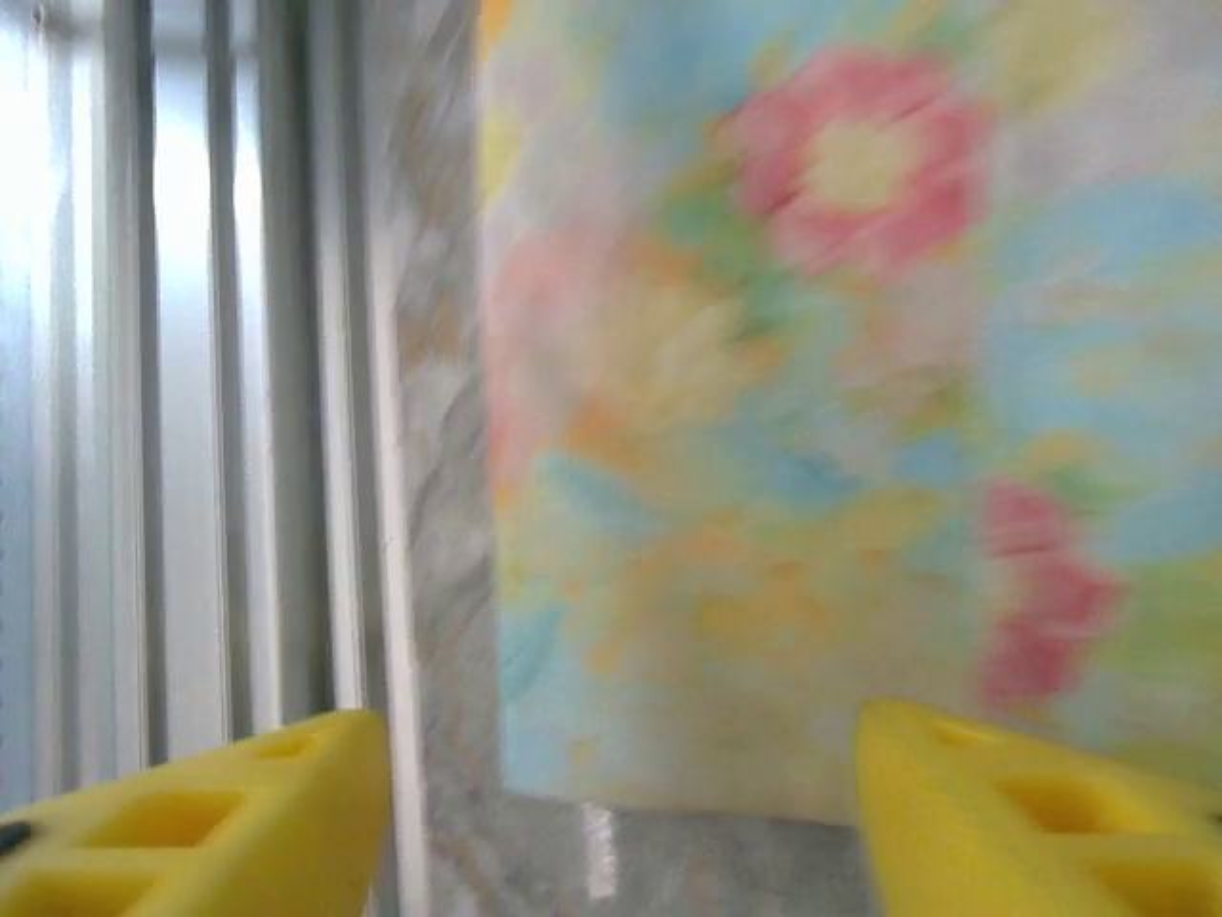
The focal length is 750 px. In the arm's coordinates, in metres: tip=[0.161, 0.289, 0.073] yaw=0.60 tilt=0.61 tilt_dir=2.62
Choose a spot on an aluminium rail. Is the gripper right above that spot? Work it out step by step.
Aluminium rail: pixel (189, 383)
Where the gripper would land: (707, 663)
Gap right in the image ≈ -0.138 m
Gap up in the image ≈ 0.069 m
Image right, in the arm's axes = (cos(yaw), sin(yaw)) = (cos(0.60), sin(0.60)) = (0.825, 0.565)
Image up, in the arm's axes = (-sin(yaw), cos(yaw)) = (-0.565, 0.825)
Move = gap right · image right + gap up · image up = -0.138 · (0.825, 0.565) + 0.069 · (-0.565, 0.825) = (-0.153, -0.021) m
Goal = tip + move = (0.161, 0.289) + (-0.153, -0.021) = (0.008, 0.268) m
Length of the move = √((-0.153)² + (-0.021)²) = 0.154 m
Lined up (within 0.02 m)? 0.154 ≥ 0.02, so no
